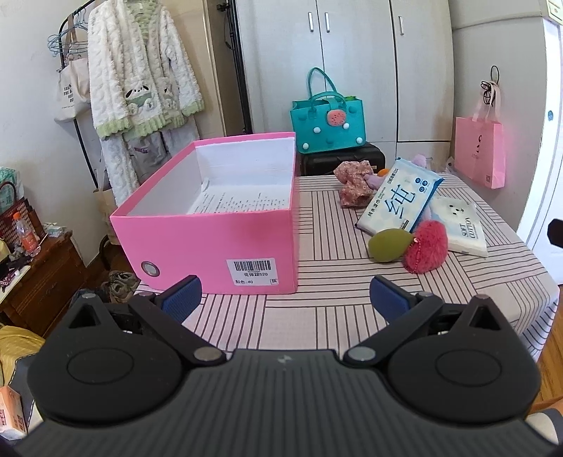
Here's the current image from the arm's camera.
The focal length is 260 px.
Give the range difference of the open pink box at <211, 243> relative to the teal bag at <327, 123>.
About -0.739 m
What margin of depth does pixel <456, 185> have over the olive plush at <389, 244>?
About 0.176 m
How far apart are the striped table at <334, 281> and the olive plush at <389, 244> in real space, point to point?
About 0.079 m
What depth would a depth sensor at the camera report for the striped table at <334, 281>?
About 0.295 m
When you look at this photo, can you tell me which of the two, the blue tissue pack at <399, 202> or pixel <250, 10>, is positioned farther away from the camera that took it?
Pixel <250, 10>
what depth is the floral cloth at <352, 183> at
About 0.415 m
